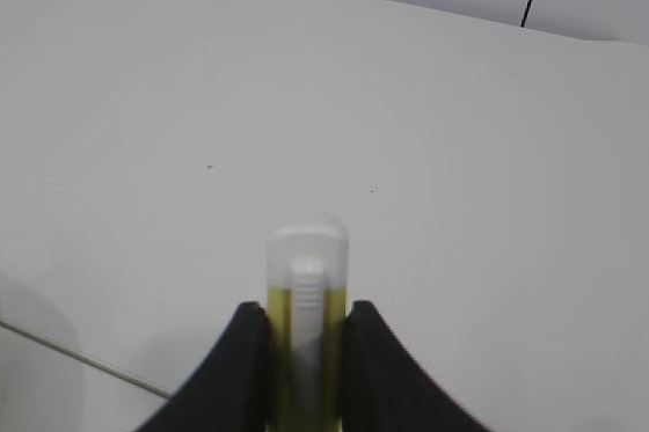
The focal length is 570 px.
**Operator here: in the gripper camera, should I jog up or down to aim at the slim yellow-and-white plastic utility knife at <306, 291>?
A: down
B: up**
B

